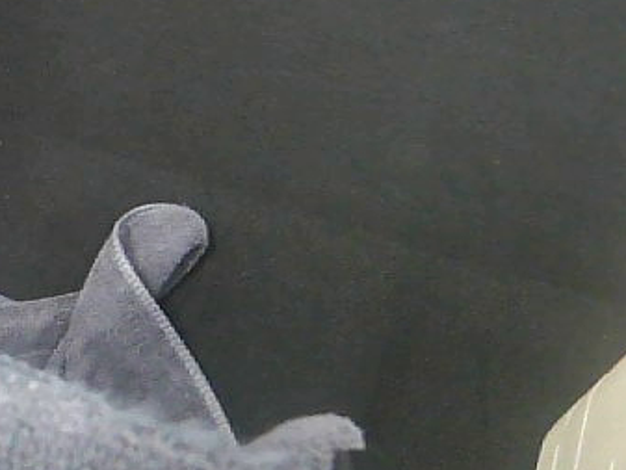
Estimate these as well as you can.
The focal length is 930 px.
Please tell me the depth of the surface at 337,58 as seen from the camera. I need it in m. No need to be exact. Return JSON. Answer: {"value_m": 0.57}
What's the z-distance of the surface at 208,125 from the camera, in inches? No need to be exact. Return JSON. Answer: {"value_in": 21}
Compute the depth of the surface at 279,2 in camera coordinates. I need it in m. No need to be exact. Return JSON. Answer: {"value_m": 0.58}
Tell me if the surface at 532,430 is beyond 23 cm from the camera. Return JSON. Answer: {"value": true}
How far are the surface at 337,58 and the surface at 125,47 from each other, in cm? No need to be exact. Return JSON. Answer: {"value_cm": 13}
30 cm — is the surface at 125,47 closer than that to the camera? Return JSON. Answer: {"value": false}
